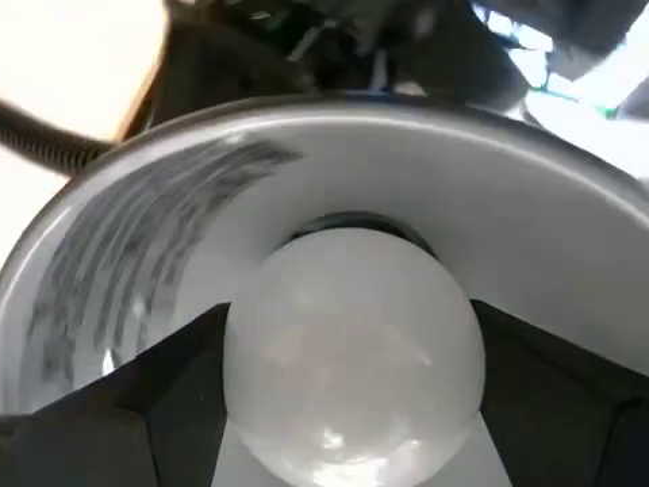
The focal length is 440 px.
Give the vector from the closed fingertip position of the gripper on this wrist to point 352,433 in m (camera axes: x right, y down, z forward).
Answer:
(-0.002, 0.016, -0.028)

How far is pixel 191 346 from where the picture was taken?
0.08 metres

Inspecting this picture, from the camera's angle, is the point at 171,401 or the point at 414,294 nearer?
the point at 171,401

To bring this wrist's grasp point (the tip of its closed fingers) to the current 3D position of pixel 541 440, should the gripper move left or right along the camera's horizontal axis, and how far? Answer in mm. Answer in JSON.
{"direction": "right", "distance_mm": 30}

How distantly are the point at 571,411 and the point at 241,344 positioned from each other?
2.26 inches

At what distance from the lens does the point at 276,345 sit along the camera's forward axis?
0.08 metres

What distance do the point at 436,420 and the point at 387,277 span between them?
0.03 m

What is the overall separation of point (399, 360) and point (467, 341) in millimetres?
15

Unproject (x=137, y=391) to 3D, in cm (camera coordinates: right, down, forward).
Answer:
(-2.7, 2.1, 6.2)

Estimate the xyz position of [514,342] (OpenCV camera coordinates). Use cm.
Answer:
(3.5, 1.8, 8.2)

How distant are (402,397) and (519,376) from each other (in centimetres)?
2.1

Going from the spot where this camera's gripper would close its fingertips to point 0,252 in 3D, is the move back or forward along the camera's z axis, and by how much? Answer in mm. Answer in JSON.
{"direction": "forward", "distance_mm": 249}

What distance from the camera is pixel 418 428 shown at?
82 millimetres

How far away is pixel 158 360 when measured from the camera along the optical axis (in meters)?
0.07

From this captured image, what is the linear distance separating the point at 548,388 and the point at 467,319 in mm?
20

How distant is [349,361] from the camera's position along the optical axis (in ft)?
0.27

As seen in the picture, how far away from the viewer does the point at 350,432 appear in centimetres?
8.2

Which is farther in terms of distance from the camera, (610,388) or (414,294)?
(414,294)

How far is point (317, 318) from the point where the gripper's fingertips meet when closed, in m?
0.03

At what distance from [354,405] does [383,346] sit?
0.040 feet

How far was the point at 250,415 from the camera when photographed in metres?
0.08

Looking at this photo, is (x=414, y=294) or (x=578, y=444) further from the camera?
(x=414, y=294)

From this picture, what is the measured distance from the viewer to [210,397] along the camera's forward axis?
0.08 m

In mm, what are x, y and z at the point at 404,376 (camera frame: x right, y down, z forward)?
(15, 25, 82)

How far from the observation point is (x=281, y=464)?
0.09 meters
